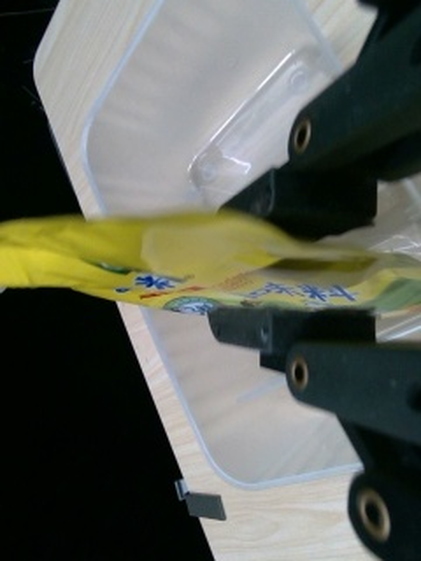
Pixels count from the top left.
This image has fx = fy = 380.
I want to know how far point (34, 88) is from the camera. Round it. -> 121 cm.
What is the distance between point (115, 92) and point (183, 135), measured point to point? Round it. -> 6 cm.
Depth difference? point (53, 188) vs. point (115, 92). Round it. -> 83 cm.
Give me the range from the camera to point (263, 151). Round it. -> 27 cm.
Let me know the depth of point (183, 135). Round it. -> 29 cm.
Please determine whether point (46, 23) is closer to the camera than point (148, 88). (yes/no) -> No.
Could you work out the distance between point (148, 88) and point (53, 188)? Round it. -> 93 cm.
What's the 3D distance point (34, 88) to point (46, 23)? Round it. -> 17 cm.
